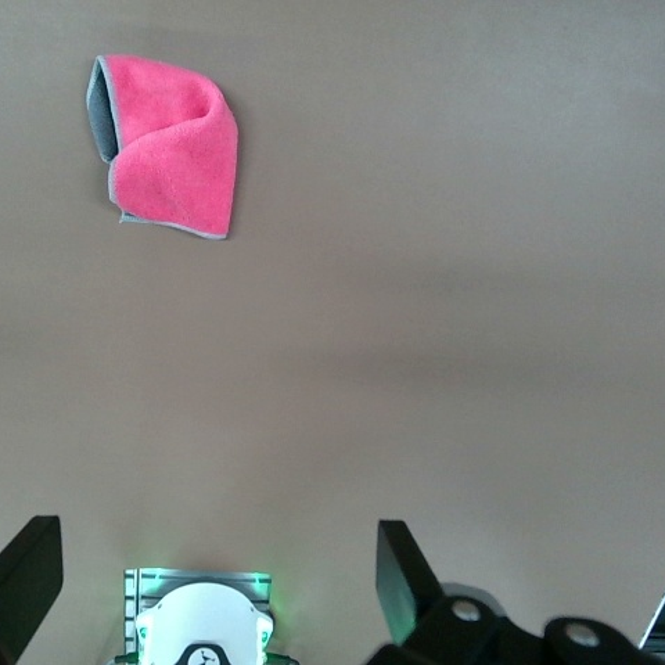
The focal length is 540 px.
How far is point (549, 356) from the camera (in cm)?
61.2
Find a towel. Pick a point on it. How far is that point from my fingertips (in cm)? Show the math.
Where the fingertips would meet: pixel (224, 529), depth ≈ 16.4 cm
Towel: pixel (162, 121), depth ≈ 49.8 cm
Ahead = object depth - fingertip depth = 49.8 - 16.4 = 33.4 cm
Right of the fingertips ≈ -8.0 cm
Down from the fingertips ≈ -25.9 cm
Straight-line distance = sqrt(ahead^2 + right^2 + down^2) = sqrt(33.4^2 + (-8.0)^2 + (-25.9)^2) = 43.0 cm
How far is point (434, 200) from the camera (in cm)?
54.6
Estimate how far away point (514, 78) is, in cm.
50.8
